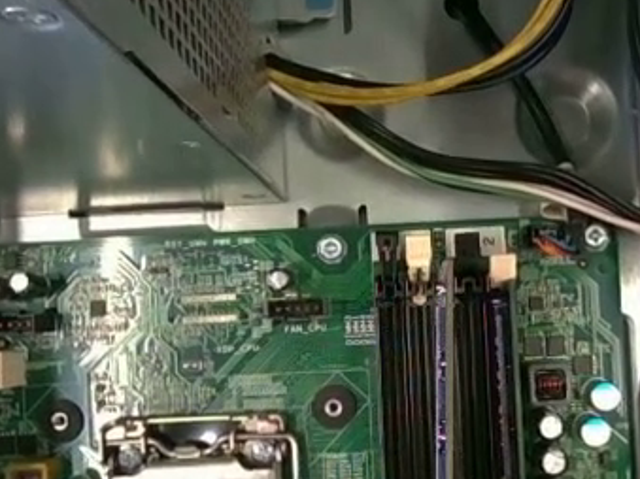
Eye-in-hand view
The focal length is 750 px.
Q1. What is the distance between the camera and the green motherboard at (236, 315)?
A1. 20.8 centimeters

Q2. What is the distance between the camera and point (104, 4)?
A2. 8.9 centimeters

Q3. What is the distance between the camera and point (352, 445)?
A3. 20.0 centimeters

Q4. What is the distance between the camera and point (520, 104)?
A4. 21.6 centimeters

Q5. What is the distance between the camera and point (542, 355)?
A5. 19.6 centimeters

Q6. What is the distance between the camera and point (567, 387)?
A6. 19.0 centimeters

